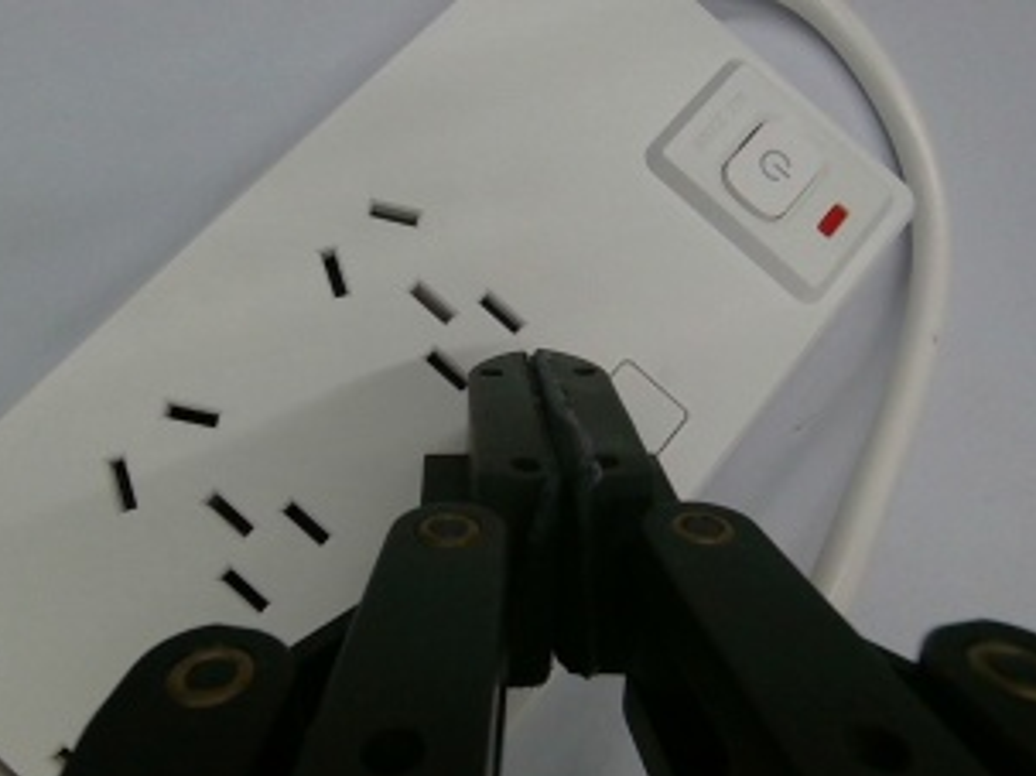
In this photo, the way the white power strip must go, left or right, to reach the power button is right.
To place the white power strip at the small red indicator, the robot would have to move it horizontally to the right in the image.
